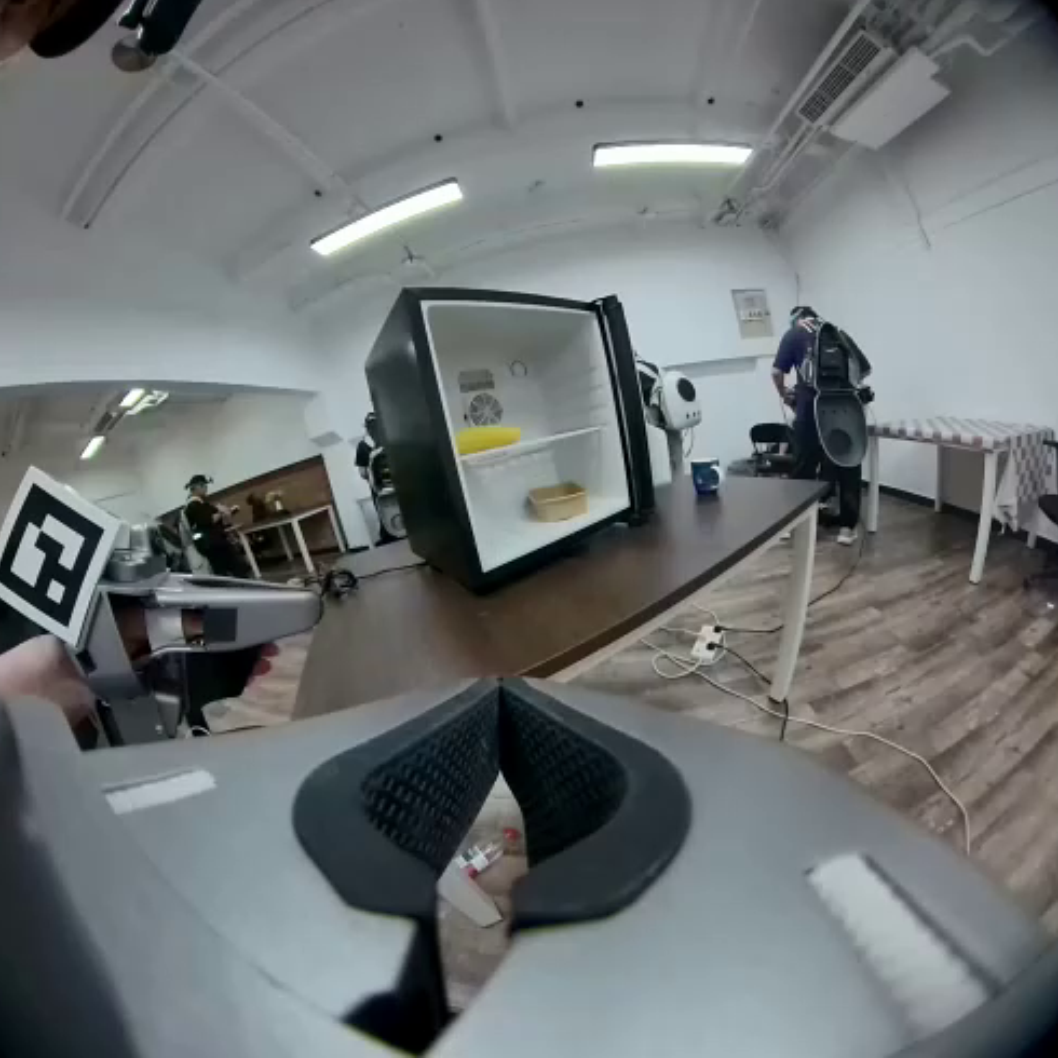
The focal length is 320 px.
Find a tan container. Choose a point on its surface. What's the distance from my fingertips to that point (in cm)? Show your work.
Where the fingertips would meet: at (482, 659), depth ≈ 10.7 cm
Tan container: at (560, 502), depth ≈ 65.0 cm
Forward = object depth - fingertip depth = 65.0 - 10.7 = 54.3 cm
Right of the fingertips ≈ 12.3 cm
Down from the fingertips ≈ -6.2 cm
Distance = √(forward² + right² + down²) = √(54.3² + 12.3² + (-6.2)²) = 56.0 cm
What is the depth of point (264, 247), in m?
2.050
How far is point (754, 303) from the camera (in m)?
2.721
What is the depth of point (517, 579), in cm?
57.3
